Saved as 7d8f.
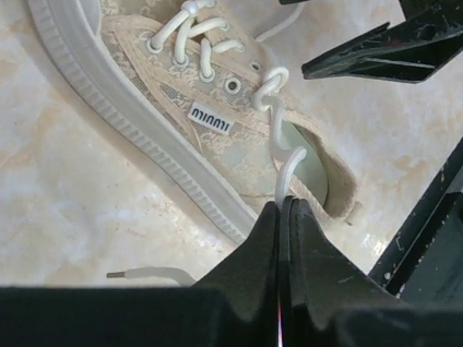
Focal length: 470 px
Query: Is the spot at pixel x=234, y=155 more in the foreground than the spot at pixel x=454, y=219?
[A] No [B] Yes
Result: [B]
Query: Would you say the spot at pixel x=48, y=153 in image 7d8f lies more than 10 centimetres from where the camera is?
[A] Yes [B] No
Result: [A]
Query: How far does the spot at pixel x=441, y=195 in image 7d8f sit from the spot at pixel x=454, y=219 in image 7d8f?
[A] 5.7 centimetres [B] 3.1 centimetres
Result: [B]
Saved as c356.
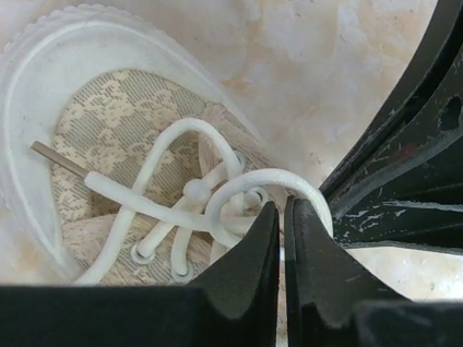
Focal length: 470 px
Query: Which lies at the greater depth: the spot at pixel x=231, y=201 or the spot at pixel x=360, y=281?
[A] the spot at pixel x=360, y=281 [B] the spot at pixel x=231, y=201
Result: [B]
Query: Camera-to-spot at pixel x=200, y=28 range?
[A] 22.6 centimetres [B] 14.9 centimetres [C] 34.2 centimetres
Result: [A]
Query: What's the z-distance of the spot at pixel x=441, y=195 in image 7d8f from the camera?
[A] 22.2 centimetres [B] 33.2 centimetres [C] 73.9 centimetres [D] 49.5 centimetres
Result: [D]
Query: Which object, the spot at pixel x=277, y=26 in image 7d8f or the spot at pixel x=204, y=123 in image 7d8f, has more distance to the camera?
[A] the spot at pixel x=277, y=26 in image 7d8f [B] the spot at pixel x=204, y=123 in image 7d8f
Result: [A]
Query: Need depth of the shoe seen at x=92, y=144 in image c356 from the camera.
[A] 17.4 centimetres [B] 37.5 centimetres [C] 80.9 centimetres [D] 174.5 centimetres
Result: [A]
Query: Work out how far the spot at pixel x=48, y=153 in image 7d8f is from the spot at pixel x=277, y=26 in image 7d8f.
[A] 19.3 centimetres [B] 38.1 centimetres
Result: [A]
